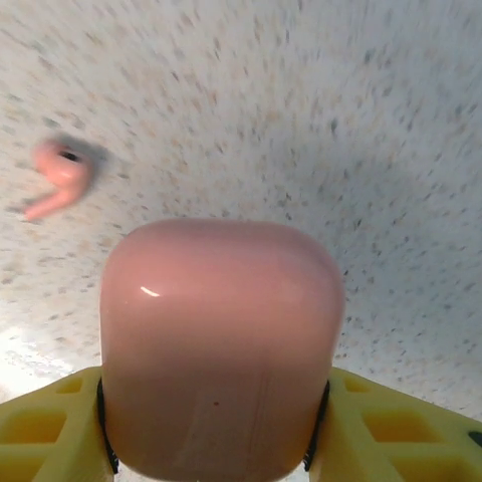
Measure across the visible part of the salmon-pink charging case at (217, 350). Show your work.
True span ≈ 4.2 cm
Edge pixels: (103, 347), (332, 354)
Span in pixels = √((332 - 103)² + (354 - 347)²) = 229 px
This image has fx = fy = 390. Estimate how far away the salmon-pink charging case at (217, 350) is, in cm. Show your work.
Distance = focal length × true span / span in pixels = 390 × 4.2 / 229 = 7.2 cm
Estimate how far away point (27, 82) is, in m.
0.14
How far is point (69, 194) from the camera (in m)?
0.14
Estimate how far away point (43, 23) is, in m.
0.14
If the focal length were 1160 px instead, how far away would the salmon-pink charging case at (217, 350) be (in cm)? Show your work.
Distance = focal length × true span / span in pixels = 1160 × 4.2 / 229 = 21.3 cm
